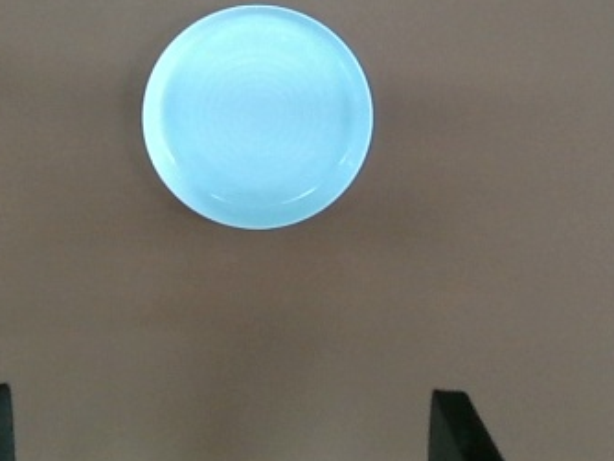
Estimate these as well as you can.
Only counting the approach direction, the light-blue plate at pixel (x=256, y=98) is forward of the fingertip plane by 429 millimeters.
